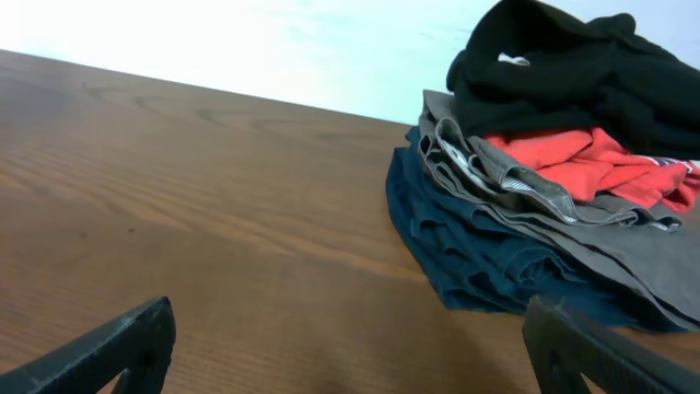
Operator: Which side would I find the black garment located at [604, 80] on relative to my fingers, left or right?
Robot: right
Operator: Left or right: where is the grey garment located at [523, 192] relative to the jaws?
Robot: right
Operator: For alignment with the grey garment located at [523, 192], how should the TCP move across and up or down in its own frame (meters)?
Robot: 0.132 m right, 0.037 m down
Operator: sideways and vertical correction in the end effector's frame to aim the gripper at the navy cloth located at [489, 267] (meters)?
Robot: 0.114 m right, 0.100 m down
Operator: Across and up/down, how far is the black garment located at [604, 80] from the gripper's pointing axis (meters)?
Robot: 0.202 m right, 0.038 m up
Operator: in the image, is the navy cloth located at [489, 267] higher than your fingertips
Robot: yes
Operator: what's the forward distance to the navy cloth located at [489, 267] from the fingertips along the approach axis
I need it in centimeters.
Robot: about 16.5 cm
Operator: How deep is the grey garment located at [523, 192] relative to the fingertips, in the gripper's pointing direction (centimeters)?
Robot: about 17.2 cm
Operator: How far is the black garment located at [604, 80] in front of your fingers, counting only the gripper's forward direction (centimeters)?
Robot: about 22.0 cm
